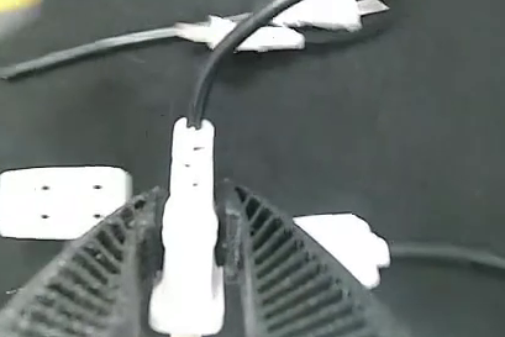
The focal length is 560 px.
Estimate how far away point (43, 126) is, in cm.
26.0
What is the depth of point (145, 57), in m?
0.268
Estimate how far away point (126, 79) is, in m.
0.265
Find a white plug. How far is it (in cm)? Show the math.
Pixel: (51, 203)
Edge pixels: (57, 167), (57, 238)
Size in the image = 238 − 167 = 71 px
Actual size ≈ 3.0 cm
Distance from the camera = focal length × actual size ÷ size in the image = 560 × 3.0 ÷ 71 = 23.7 cm
